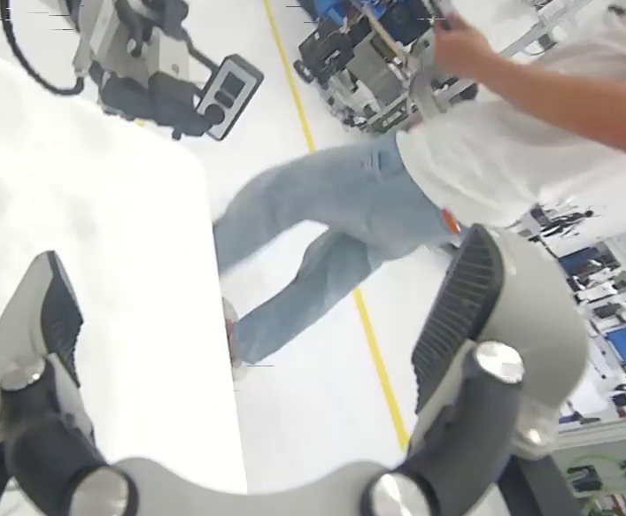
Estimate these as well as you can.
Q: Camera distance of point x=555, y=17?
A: Seen from the camera, point x=555, y=17 lies at a depth of 150.3 in.
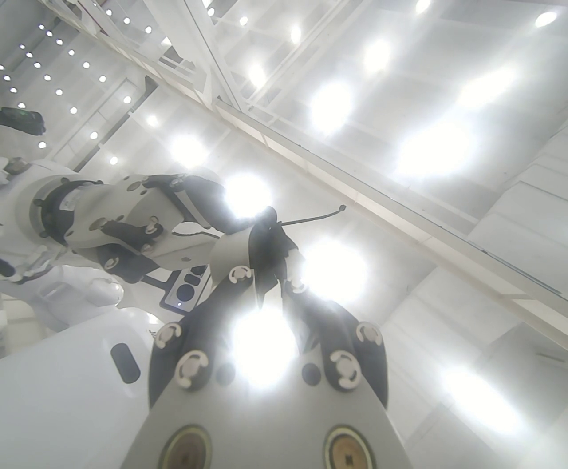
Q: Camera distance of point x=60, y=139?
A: Seen from the camera, point x=60, y=139 lies at a depth of 224.4 in.
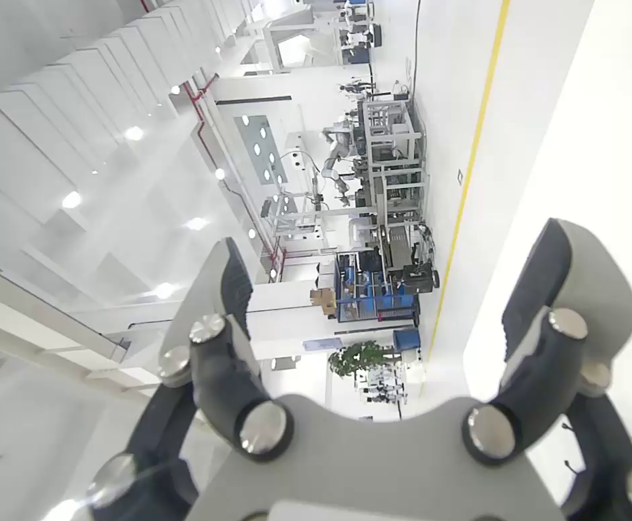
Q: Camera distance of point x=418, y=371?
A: Seen from the camera, point x=418, y=371 lies at a depth of 251.8 in.
